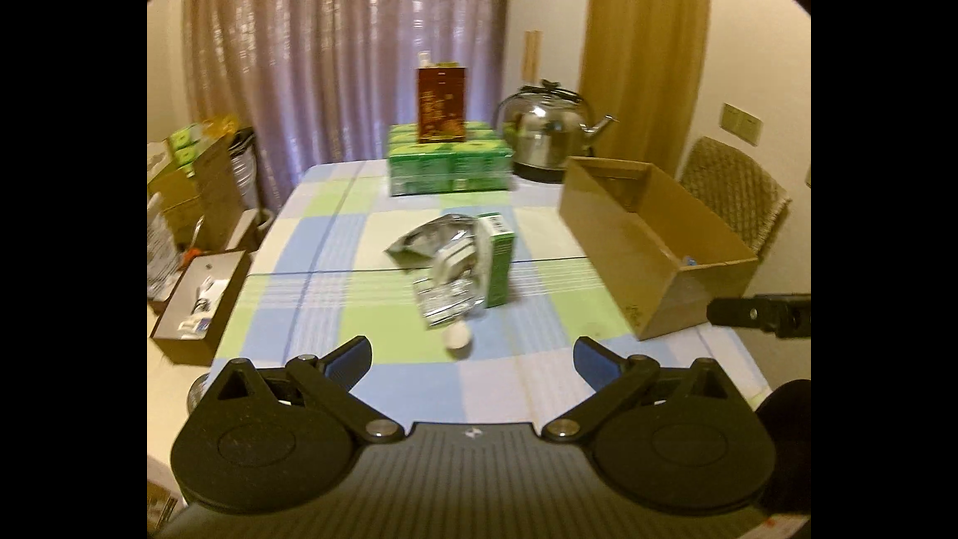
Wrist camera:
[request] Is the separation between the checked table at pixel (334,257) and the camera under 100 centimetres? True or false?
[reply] True.
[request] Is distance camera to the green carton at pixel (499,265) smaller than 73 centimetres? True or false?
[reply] True.
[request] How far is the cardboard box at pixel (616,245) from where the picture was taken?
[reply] 41.7 centimetres.
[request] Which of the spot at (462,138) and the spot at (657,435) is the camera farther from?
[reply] The spot at (462,138).
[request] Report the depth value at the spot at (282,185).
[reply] 149.8 centimetres.
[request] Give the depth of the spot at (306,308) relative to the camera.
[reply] 39.2 centimetres.
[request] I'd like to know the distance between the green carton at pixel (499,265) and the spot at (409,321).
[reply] 13.6 centimetres.
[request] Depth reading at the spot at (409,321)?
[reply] 39.2 centimetres.
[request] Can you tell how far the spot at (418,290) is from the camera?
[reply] 41.7 centimetres.
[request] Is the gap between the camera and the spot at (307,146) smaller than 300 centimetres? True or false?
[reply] True.
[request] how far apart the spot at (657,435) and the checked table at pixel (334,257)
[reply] 51.0 centimetres.
